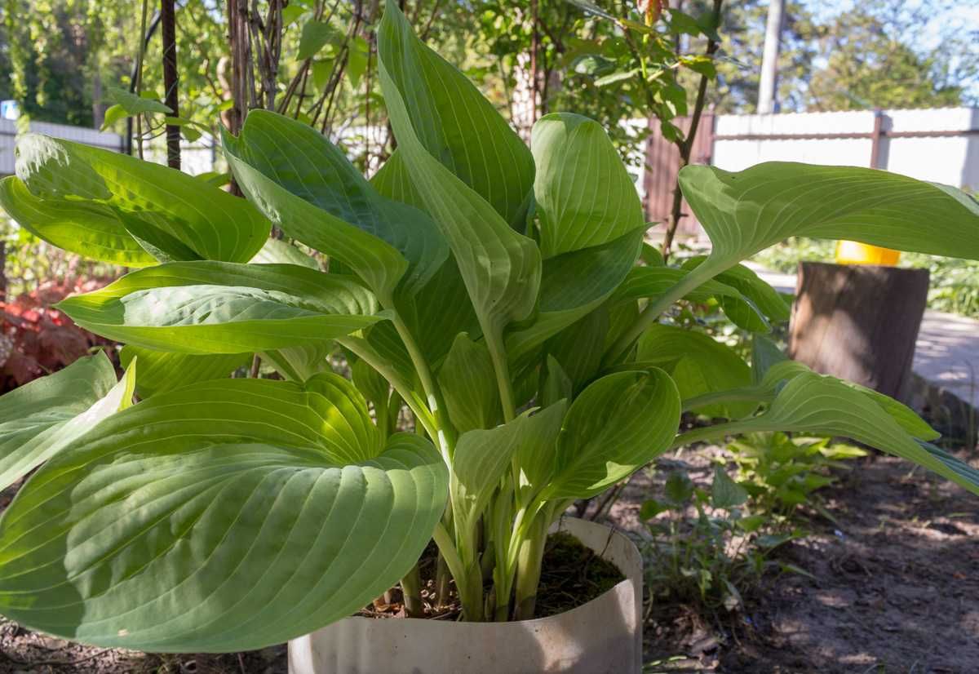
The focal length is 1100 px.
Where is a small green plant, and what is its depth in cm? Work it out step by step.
Position in the image: (709, 543)
Edges: (644, 503), (799, 571)
Span in pixels = √((799 − 644)² + (571 − 503)²) = 169 px
Physical span ≈ 20.5 cm
Distance = focal length × physical span / span in pixels = 1100 × 20.5 / 169 = 133.4 cm
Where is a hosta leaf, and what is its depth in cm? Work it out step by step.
Position in the image: (225, 308)
Edges: (60, 308), (375, 306)
Span in pixels = √((375 − 60)² + (308 − 306)²) = 315 px
Physical span ≈ 21.2 cm
Distance = focal length × physical span / span in pixels = 1100 × 21.2 / 315 = 74.0 cm
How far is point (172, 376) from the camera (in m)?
0.91
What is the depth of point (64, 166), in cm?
84.3
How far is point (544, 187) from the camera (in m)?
0.87
